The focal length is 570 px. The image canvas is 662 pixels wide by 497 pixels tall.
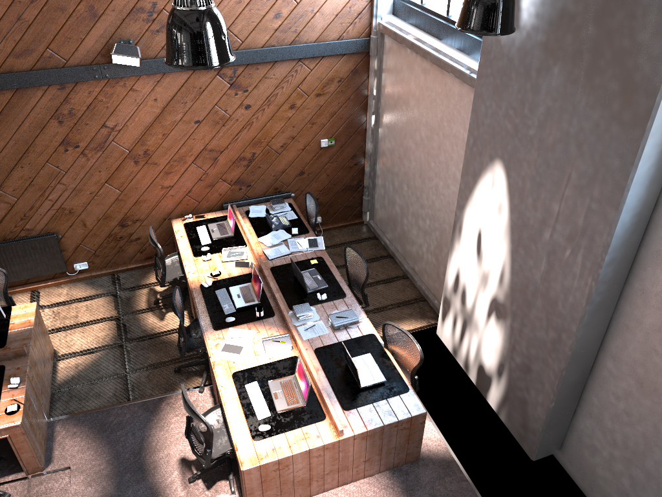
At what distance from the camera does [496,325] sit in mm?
5670

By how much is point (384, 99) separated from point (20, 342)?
530 centimetres

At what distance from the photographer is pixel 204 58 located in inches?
139

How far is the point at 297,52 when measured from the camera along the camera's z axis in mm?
7287

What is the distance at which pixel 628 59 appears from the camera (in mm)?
3603

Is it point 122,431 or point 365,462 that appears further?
point 122,431

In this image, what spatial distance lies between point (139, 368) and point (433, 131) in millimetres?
4395

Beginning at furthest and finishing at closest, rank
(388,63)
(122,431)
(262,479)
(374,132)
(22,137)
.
(374,132), (388,63), (22,137), (122,431), (262,479)

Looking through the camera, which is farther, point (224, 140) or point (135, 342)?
point (224, 140)

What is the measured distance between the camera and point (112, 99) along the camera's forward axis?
6844 mm

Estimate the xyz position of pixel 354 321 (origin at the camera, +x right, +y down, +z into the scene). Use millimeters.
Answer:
(254, 789, 6168)

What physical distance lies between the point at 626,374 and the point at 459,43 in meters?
3.72

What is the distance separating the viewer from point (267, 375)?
220 inches

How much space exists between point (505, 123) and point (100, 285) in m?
5.75

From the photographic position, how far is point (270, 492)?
5064 millimetres

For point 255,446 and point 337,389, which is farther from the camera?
point 337,389

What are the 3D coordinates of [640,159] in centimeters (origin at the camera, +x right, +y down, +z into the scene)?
(199, -57, 369)

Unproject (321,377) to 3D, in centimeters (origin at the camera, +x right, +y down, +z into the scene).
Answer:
(-9, 126, 558)

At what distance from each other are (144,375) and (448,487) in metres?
3.54

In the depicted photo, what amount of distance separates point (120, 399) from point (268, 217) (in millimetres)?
2929

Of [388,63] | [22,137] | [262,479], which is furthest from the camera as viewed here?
[388,63]

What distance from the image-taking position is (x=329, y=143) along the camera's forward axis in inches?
324

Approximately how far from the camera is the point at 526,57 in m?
4.49
